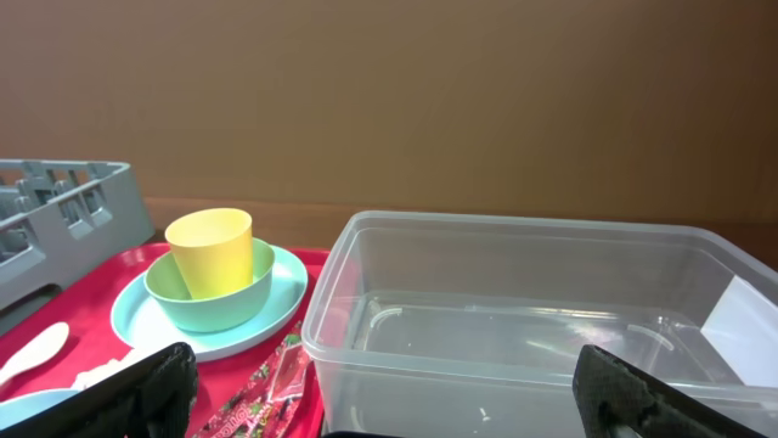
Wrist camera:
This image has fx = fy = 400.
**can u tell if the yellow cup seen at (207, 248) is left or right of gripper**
left

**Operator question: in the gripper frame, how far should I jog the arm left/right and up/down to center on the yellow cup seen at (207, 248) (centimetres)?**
left by 15.2 cm, down by 9.1 cm

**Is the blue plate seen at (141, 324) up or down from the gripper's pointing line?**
down

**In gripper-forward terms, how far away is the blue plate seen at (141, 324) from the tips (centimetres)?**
roughly 21.8 cm

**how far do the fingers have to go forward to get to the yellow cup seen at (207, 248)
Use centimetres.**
roughly 21.9 cm

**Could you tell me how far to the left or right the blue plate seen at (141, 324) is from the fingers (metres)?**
left by 0.230 m

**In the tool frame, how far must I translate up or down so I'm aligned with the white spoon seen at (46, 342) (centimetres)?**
down by 16.9 cm

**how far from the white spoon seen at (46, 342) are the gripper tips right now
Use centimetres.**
roughly 39.1 cm

